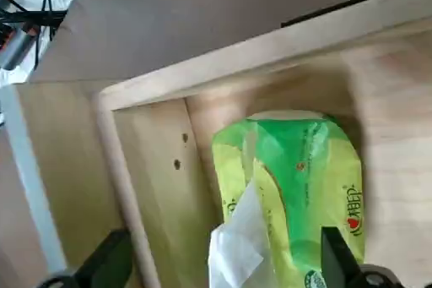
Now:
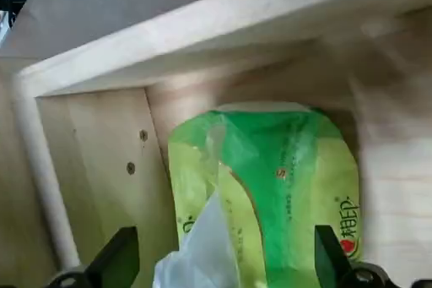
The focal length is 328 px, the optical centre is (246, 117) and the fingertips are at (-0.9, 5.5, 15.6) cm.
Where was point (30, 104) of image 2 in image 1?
[108, 115]
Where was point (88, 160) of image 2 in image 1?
[147, 158]
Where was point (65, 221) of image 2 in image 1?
[135, 206]
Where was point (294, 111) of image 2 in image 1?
[310, 119]
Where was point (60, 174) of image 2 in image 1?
[130, 170]
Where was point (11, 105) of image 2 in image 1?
[92, 117]
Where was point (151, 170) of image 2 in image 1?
[191, 165]
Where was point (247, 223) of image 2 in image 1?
[275, 205]
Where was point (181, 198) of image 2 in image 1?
[226, 186]
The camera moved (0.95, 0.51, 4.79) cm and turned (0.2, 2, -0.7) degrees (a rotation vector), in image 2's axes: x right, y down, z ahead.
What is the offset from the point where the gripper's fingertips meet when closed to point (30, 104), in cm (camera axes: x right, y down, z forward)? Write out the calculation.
In image 1: (108, 115)
Lens distortion: small
Without the rotation = (108, 115) rotated by (-0.2, -2, 0.7) degrees = (94, 114)
Parallax in x = 94 - 30 = 64 px
Pixels from centre = 94 - 246 = -152 px
Depth = (focal length × move right - pixels from centre × move ahead) / parallax = (328 × 0.95 - (-152) × 4.79) / 64 = (311.6 - (-728.08)) / 64 = 1039.68 / 64 = 16.2 cm
Right of the camera = (x - centre x) × depth / focal length = (30 - 246) × 16.2 / 328 = -10.7 cm
Down from the camera = (y - centre y) × depth / focal length = (104 - 117) × 16.2 / 328 = -0.6 cm
Offset = (right, down, depth) - fingertips = (-10.7, -0.6, 16.2) - (-0.9, 5.5, 15.6) = (-9.8, -6.1, 0.6) cm
Would closing now pinch that exact spot? no
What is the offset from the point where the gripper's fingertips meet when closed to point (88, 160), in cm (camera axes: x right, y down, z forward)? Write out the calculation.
In image 1: (147, 158)
Lens distortion: small
Without the rotation = (147, 158) rotated by (-0.2, -2, 0.7) degrees = (134, 158)
Parallax in x = 134 - 88 = 46 px
Pixels from centre = 134 - 246 = -112 px
Depth = (focal length × move right - pixels from centre × move ahead) / parallax = (328 × 0.95 - (-112) × 4.79) / 46 = (311.6 - (-536.48)) / 46 = 848.08 / 46 = 18.4 cm
Right of the camera = (x - centre x) × depth / focal length = (88 - 246) × 18.4 / 328 = -8.9 cm
Down from the camera = (y - centre y) × depth / focal length = (160 - 117) × 18.4 / 328 = 2.4 cm
Offset = (right, down, depth) - fingertips = (-8.9, 2.4, 18.4) - (-0.9, 5.5, 15.6) = (-8.0, -3.1, 2.8) cm
Would closing now pinch that exact spot? no
